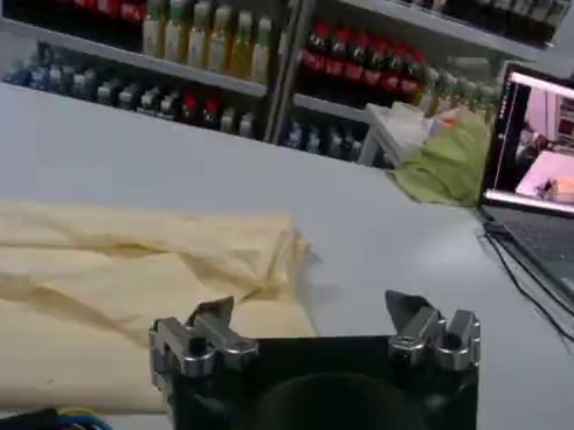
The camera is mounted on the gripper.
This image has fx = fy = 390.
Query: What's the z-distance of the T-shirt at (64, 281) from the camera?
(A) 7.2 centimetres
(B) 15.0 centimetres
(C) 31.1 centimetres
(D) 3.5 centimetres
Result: (C) 31.1 centimetres
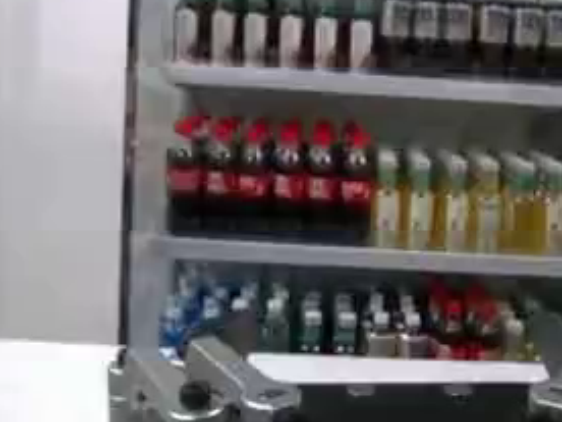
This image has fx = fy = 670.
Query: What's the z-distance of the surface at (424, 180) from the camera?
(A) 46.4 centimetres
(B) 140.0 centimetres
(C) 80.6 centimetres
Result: (B) 140.0 centimetres
